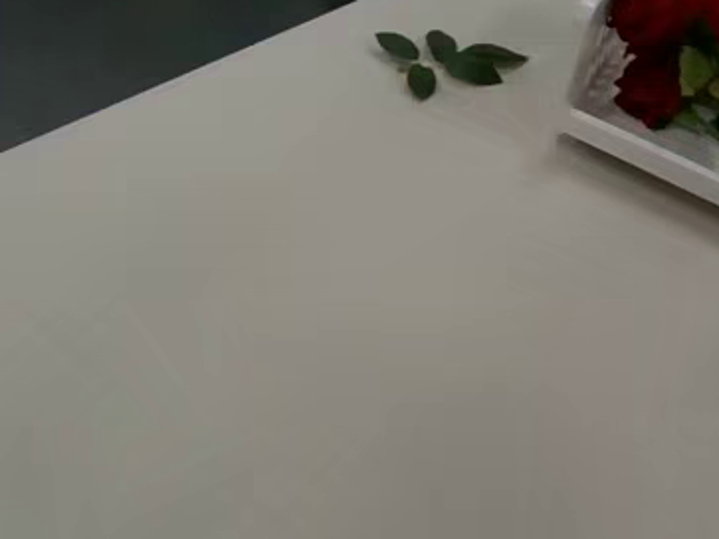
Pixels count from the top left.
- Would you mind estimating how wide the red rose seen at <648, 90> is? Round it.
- 6 cm.
